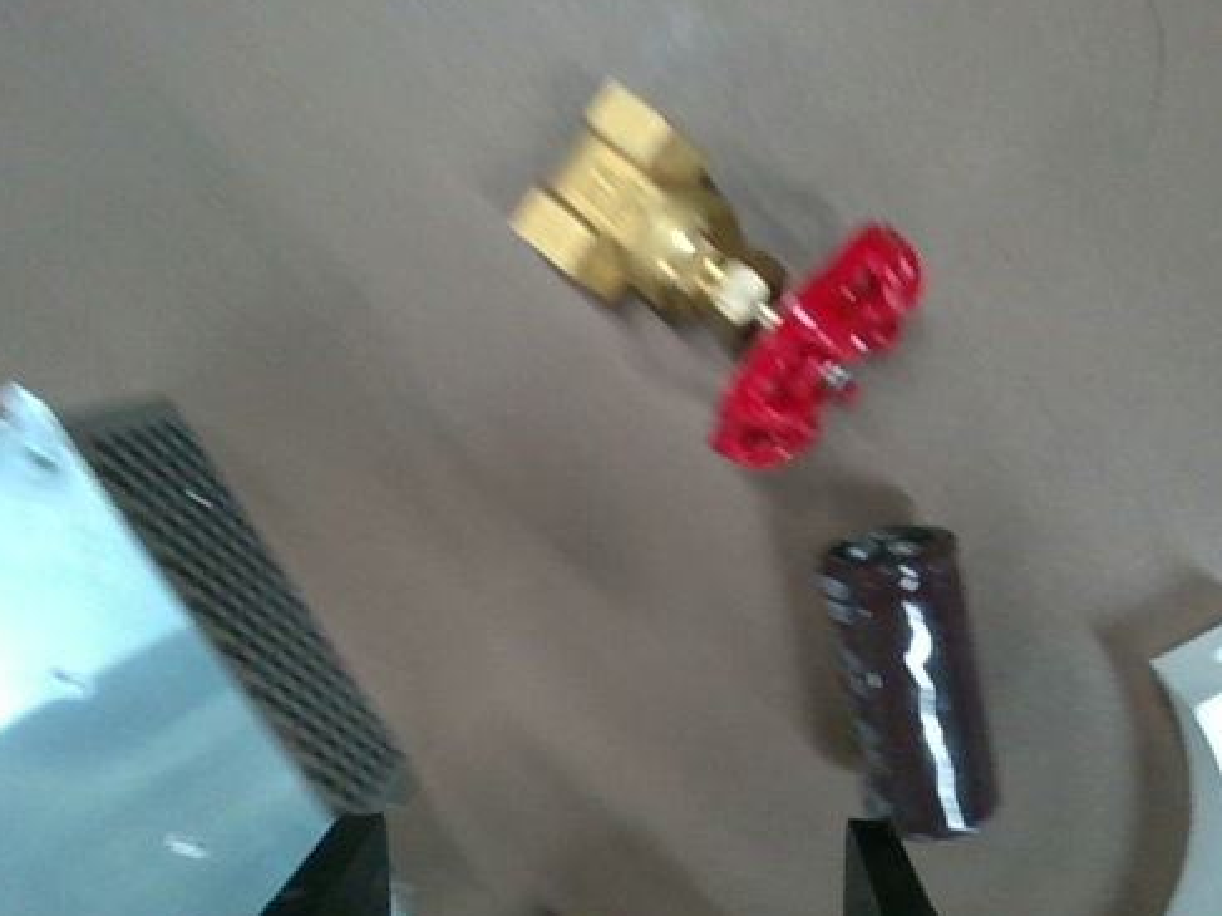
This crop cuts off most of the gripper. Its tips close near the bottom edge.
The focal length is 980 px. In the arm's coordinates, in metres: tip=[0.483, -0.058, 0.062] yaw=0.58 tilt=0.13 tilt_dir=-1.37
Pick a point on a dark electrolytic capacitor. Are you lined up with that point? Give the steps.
Dark electrolytic capacitor: pixel (894, 585)
Spot straight below the gripper: (646, 721)
Gap right in the image ≈ 0.054 m
Gap up in the image ≈ 0.040 m
Image right, in the arm's axes = (cos(yaw), sin(yaw)) = (cos(0.58), sin(0.58)) = (0.836, 0.548)
Image up, in the arm's axes = (-sin(yaw), cos(yaw)) = (-0.548, 0.836)
Move = gap right × image right + gap up × image up = 0.054 × (0.836, 0.548) + 0.040 × (-0.548, 0.836) = (0.023, 0.063) m
Target = tip + move = (0.483, -0.058) + (0.023, 0.063) = (0.506, 0.005) m
Distance to move = √(0.023² + 0.063²) = 0.067 m
Lined up (within 0.02 m)? 0.067 ≥ 0.02, so no
